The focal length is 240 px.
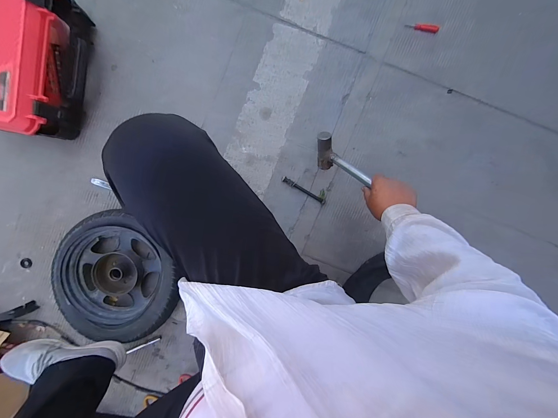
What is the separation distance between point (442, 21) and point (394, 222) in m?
0.665

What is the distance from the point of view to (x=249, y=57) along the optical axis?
0.696 m

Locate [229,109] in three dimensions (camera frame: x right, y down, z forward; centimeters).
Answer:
(-14.1, -28.5, 70.3)

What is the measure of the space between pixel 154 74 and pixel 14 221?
59.3cm

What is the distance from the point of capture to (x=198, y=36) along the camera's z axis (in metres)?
0.696

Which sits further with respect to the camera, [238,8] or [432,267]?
[238,8]

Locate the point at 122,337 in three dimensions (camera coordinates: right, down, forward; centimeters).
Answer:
(-41.1, 34.0, 64.5)

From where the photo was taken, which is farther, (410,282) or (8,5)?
(8,5)

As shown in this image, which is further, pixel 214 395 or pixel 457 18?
pixel 457 18

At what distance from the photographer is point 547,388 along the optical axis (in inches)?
5.28

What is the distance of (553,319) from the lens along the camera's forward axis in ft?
0.844

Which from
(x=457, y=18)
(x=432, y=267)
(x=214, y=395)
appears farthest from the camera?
(x=457, y=18)

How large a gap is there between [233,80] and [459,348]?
29.49 inches

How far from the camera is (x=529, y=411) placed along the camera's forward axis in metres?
0.125

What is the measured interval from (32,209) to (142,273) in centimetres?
36.6

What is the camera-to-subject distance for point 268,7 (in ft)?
2.254

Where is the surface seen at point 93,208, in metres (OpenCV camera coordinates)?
(-0.532, -0.001, 0.702)

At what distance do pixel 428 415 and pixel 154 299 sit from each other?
2.160ft

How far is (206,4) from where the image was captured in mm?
693

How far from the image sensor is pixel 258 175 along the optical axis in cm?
71.4

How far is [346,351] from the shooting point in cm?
18.8

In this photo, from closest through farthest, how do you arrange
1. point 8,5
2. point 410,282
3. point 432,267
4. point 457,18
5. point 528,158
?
point 432,267 → point 410,282 → point 8,5 → point 457,18 → point 528,158

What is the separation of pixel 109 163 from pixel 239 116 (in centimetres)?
49.0
